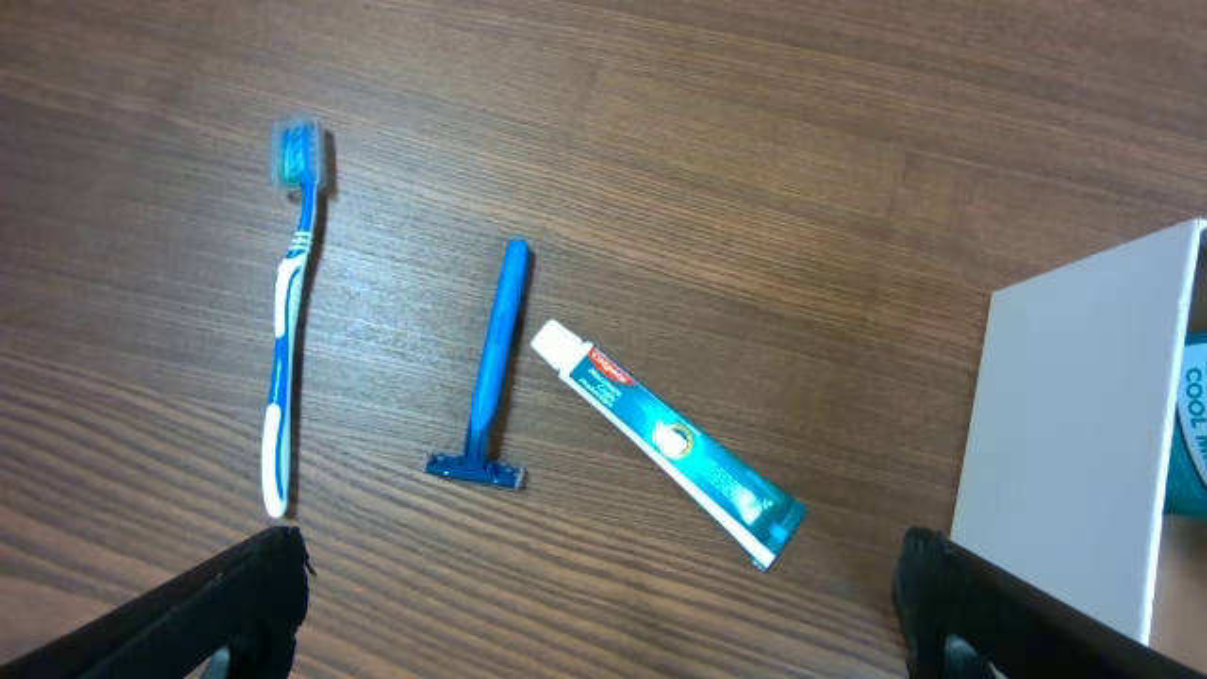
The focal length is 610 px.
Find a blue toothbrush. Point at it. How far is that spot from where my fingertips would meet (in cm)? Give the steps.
Where the fingertips would meet: pixel (597, 558), depth ≈ 9.5 cm
Blue toothbrush: pixel (298, 176), depth ≈ 29.1 cm
Forward = object depth - fingertip depth = 29.1 - 9.5 = 19.6 cm
Right of the fingertips ≈ -14.5 cm
Down from the fingertips ≈ -11.3 cm
Distance = √(forward² + right² + down²) = √(19.6² + (-14.5)² + (-11.3)²) = 26.9 cm
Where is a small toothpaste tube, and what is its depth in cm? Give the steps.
Position in the image: (751, 508)
Edge pixels: (555, 320), (785, 540)
Apparent span = √((785 - 555)² + (540 - 320)²) = 318 px
Actual span ≈ 14.2 cm
Distance = focal length × actual span / apparent span = 610 × 14.2 / 318 = 27.2 cm
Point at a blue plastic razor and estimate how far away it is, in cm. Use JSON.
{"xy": [472, 464], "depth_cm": 26.6}
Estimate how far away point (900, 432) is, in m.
0.28
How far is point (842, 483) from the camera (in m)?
0.28
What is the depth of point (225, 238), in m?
0.29
